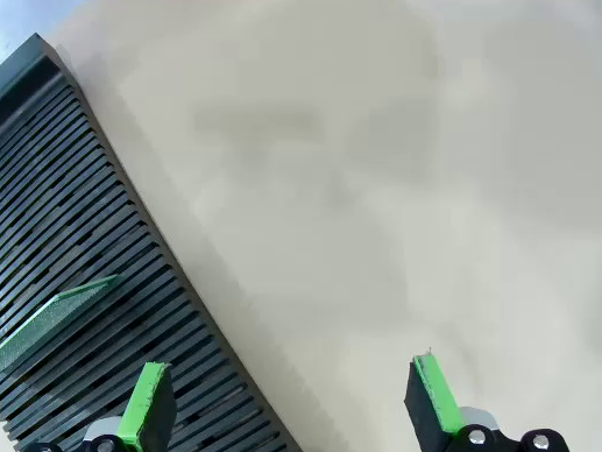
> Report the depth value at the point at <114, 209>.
Roughly 9.6 in.
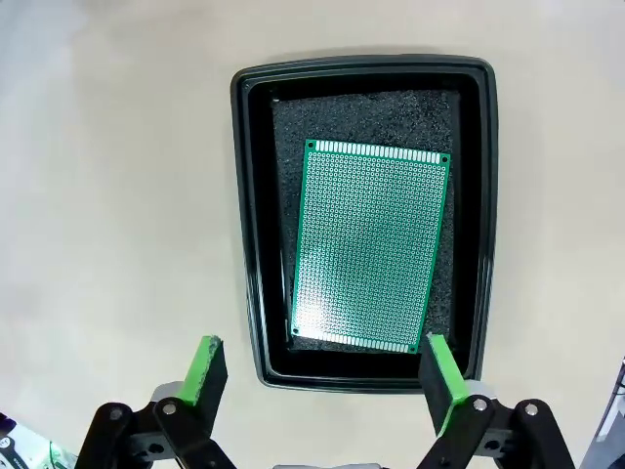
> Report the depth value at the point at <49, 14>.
Roughly 8.2 in.
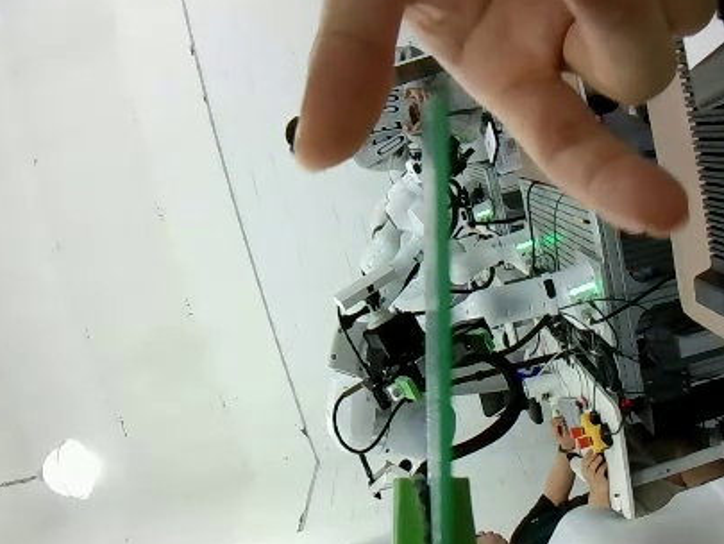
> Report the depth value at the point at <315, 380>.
Roughly 189.3 in.
